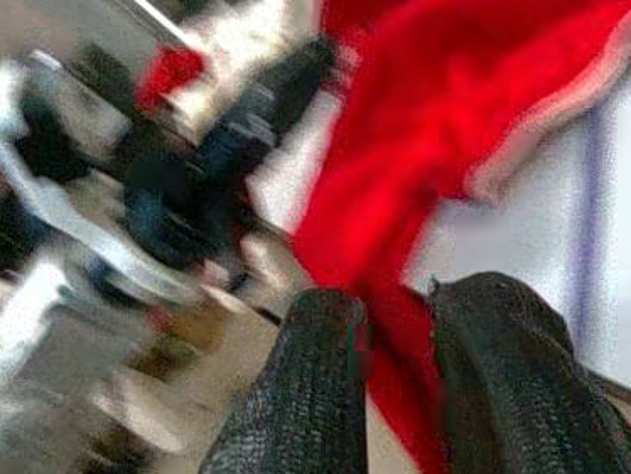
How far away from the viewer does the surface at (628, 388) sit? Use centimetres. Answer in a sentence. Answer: The range from the camera to the surface at (628, 388) is 19.6 centimetres.
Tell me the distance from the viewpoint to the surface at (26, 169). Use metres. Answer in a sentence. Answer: Looking through the camera, the surface at (26, 169) is about 0.267 metres away.
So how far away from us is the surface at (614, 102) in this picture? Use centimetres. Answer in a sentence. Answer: The surface at (614, 102) sits 27.6 centimetres from the camera.
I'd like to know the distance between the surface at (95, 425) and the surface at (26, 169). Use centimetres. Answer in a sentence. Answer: A string stretched from the surface at (95, 425) to the surface at (26, 169) would measure 12.5 centimetres.
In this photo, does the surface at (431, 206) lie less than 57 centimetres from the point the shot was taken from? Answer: Yep
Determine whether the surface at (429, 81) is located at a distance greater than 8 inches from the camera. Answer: Yep
